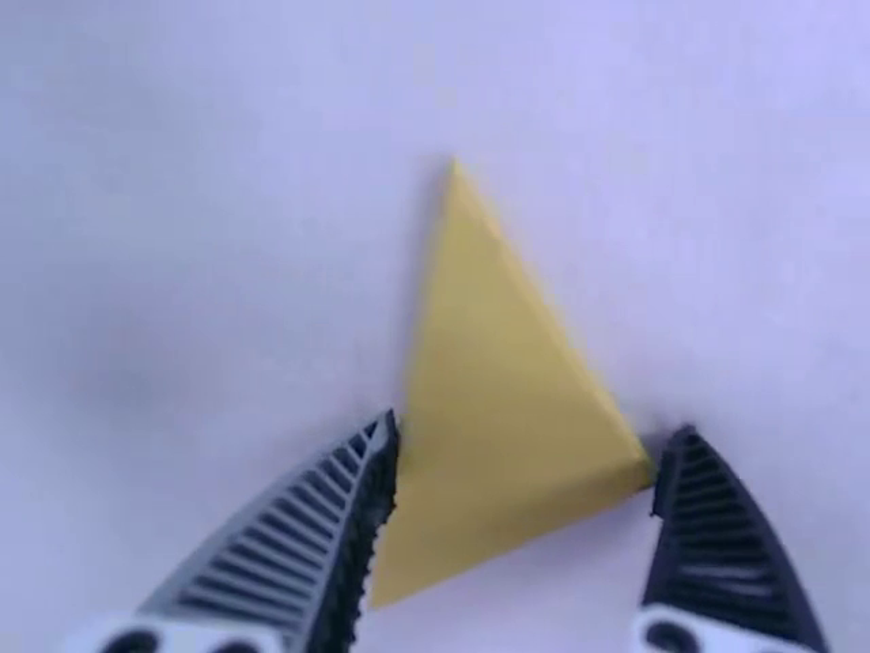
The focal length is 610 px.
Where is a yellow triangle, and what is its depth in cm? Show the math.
Pixel: (518, 448)
Endpoints: (409, 385), (625, 423)
Span in pixels = sqrt((625 - 409)**2 + (423 - 385)**2) = 219 px
Actual span ~ 4.3 cm
Distance from the camera = focal length * actual span / span in pixels = 610 * 4.3 / 219 = 12.0 cm
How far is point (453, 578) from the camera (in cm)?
14.2
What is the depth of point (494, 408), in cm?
11.9
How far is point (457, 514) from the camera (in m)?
0.129
